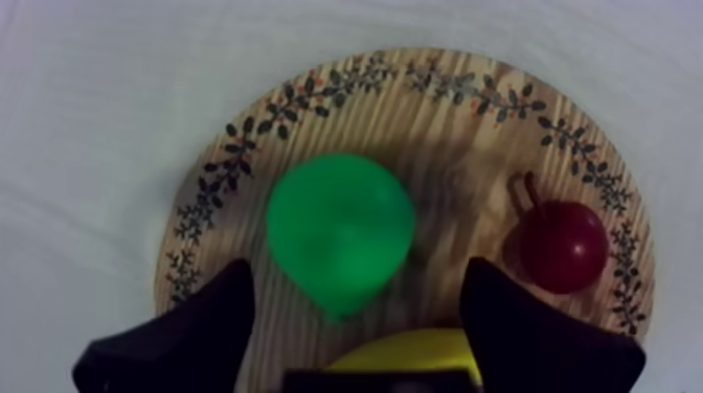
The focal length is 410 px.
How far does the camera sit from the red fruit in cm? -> 18.5
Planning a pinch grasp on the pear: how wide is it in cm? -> 6.9
